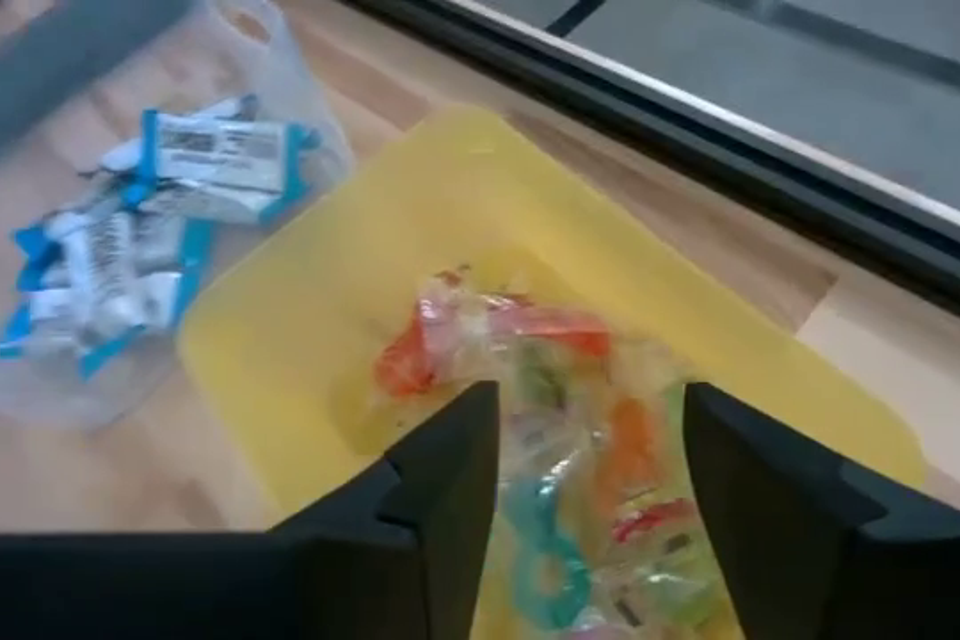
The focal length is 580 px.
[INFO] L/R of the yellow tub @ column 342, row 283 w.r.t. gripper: left
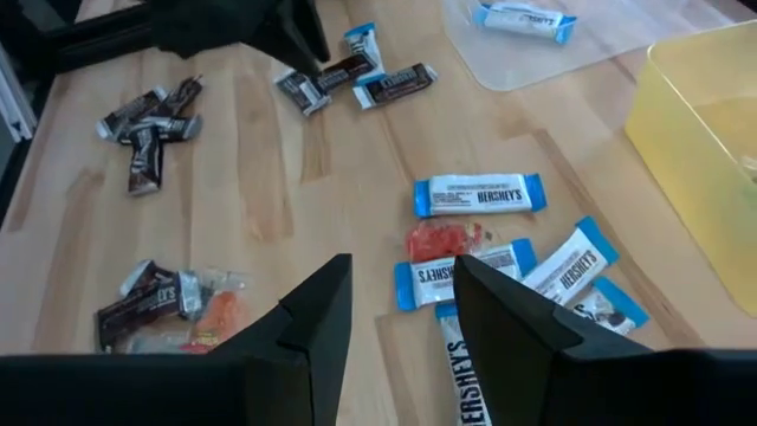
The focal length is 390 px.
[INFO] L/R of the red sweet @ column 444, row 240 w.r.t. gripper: right
